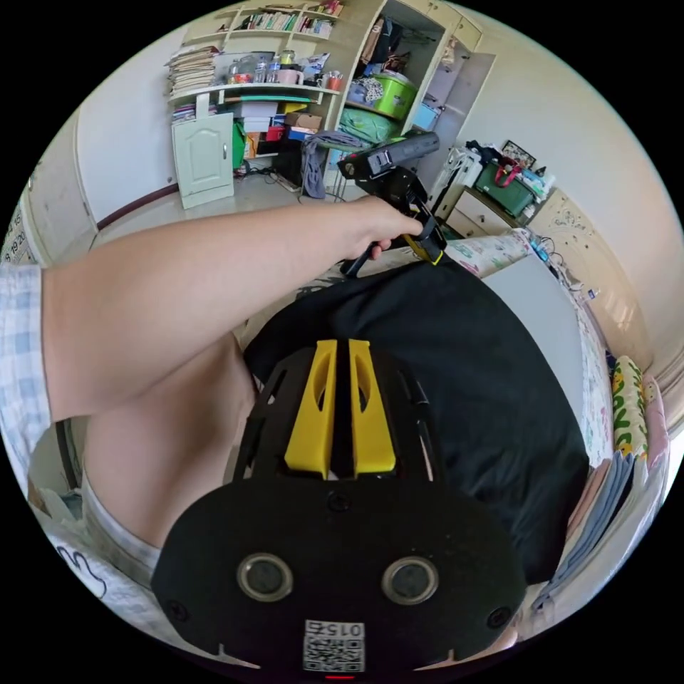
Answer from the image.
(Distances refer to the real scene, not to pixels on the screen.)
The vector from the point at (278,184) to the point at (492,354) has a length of 2417 mm.
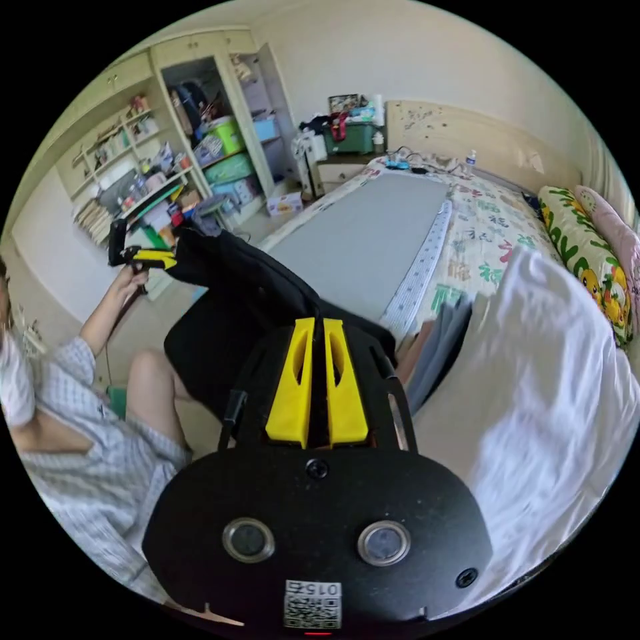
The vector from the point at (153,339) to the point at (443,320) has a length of 2398 mm.
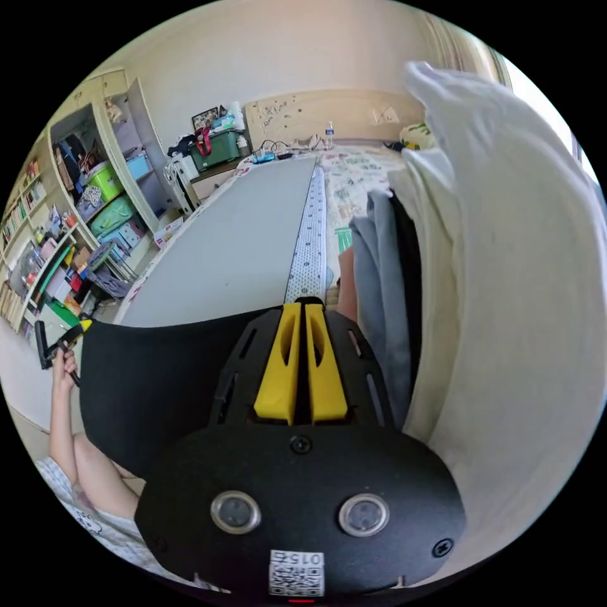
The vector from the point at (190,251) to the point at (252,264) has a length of 303 mm.
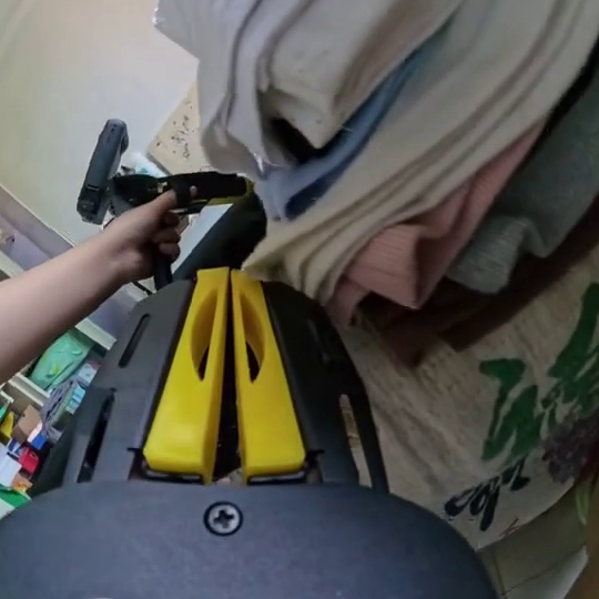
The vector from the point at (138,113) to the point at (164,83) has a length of 376 mm.
